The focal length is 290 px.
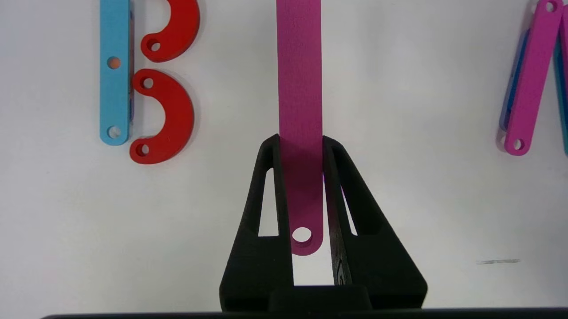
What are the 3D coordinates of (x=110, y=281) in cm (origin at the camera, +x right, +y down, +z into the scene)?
(-13.3, 9.6, 22.0)

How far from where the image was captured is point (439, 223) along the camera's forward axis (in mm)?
235

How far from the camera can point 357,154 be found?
23.0cm

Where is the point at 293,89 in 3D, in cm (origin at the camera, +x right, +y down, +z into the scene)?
(0.5, -2.7, 11.5)

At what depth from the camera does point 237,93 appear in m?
0.224

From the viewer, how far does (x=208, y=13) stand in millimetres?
222

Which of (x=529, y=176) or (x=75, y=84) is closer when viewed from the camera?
(x=75, y=84)

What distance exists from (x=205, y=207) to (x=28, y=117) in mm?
151

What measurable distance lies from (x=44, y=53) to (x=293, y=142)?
0.222 metres

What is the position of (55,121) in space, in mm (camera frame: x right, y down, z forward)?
(-172, -27, 217)

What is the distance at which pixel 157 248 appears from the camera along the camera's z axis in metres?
0.222

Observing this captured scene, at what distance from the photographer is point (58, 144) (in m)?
0.217

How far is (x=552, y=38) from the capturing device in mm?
228

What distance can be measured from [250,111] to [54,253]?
0.610ft

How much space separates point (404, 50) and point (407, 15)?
0.095 ft

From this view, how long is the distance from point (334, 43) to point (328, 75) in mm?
26

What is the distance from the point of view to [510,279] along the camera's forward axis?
9.40 inches

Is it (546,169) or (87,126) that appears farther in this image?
(546,169)

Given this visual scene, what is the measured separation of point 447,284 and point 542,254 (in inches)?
3.37

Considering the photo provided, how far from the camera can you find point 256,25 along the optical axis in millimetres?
224
